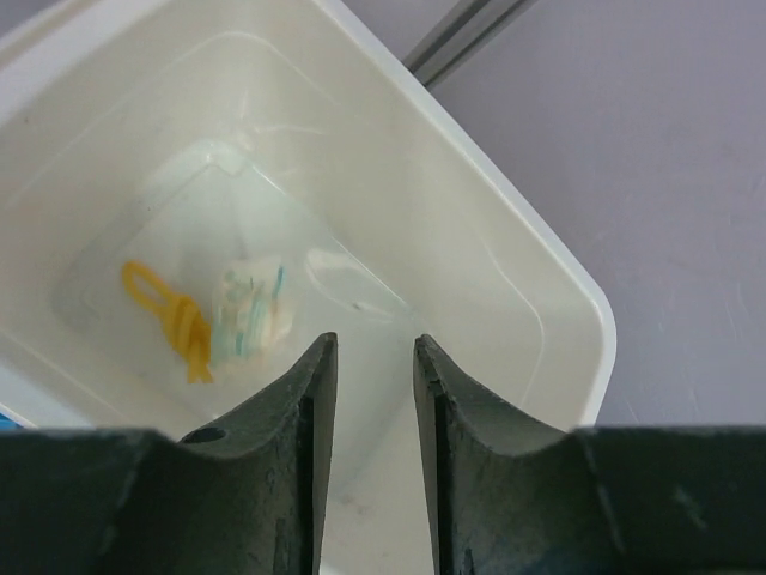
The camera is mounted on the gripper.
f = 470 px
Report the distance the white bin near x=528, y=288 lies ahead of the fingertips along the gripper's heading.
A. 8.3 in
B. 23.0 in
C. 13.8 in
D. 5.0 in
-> D.
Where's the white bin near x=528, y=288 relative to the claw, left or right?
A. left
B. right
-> B.
